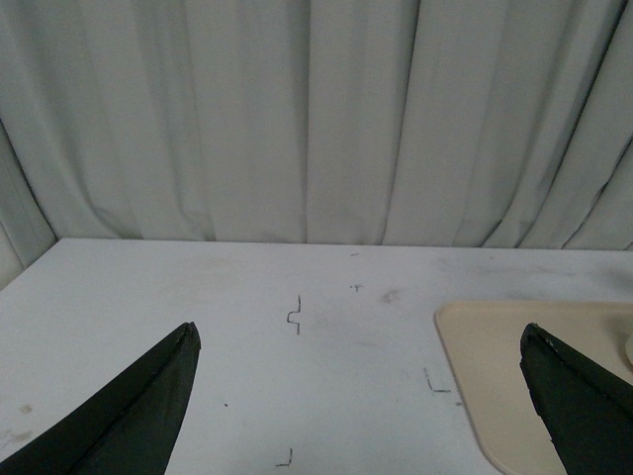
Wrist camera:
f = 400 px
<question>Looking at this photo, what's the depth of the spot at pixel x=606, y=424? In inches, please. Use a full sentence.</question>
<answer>The estimated depth of the spot at pixel x=606, y=424 from the camera is 3 inches.</answer>
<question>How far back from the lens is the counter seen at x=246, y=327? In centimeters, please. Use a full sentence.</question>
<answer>The distance between the lens and the counter seen at x=246, y=327 is 47 centimeters.</answer>
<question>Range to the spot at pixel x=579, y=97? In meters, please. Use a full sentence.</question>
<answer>Along the camera's viewing axis, the spot at pixel x=579, y=97 is 0.48 meters out.</answer>
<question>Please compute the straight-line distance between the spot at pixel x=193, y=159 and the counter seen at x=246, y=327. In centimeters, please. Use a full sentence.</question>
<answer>The distance of the spot at pixel x=193, y=159 from the counter seen at x=246, y=327 is about 24 centimeters.</answer>
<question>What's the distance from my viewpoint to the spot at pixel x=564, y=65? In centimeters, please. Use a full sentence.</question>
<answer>Measured from the camera, the spot at pixel x=564, y=65 is 45 centimeters away.</answer>
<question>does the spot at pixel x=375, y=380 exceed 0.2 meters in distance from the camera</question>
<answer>Yes</answer>
